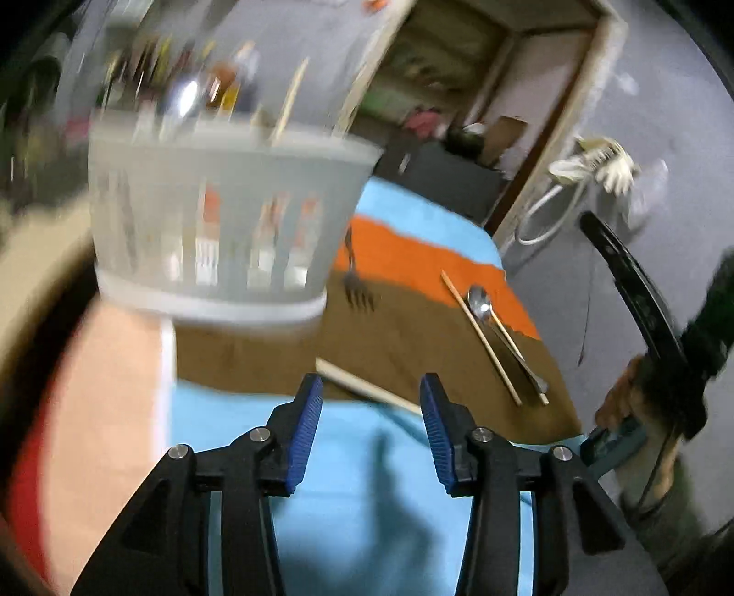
* **distance camera to the white slotted utensil holder @ (215, 219):** 128 millimeters
* **distance camera to the spoon @ (481, 304):** 324 millimeters
* **distance camera to the fork @ (357, 284):** 274 millimeters
